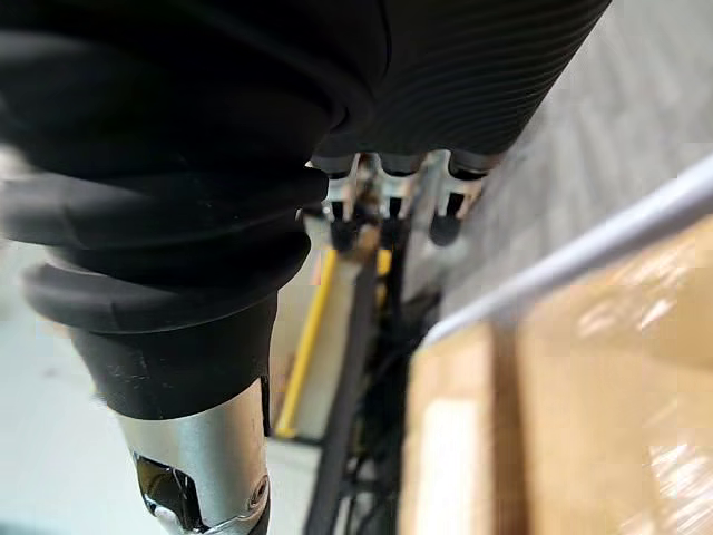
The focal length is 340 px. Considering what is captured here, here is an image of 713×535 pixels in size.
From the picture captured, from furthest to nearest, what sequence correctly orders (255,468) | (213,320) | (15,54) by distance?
(255,468)
(213,320)
(15,54)

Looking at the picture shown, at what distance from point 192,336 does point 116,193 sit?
0.101 feet

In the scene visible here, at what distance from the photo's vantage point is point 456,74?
64 mm

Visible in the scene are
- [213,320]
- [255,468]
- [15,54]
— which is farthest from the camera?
[255,468]

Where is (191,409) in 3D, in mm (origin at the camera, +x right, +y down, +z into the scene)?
(-37, 30, 78)

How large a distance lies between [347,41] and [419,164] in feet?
0.30

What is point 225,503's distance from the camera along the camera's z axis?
0.10 meters

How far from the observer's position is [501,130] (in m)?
0.08

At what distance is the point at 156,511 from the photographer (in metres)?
0.09

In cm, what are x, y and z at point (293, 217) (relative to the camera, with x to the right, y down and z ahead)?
(-1.1, -1.3, 7.0)

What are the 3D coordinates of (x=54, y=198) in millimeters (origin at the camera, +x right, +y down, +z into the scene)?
(-40, -11, 45)

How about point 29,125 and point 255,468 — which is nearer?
point 29,125

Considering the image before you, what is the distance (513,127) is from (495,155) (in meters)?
0.01

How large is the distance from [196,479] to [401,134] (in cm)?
10.4

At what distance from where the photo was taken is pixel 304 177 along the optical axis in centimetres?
6.3

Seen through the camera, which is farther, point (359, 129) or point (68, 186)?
point (359, 129)

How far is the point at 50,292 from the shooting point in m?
0.05

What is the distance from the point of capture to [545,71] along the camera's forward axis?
6.5 centimetres

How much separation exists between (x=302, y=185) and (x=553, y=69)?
0.06 m

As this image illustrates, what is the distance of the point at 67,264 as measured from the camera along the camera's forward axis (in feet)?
0.18

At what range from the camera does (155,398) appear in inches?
2.91

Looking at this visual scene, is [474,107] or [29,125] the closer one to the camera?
[29,125]
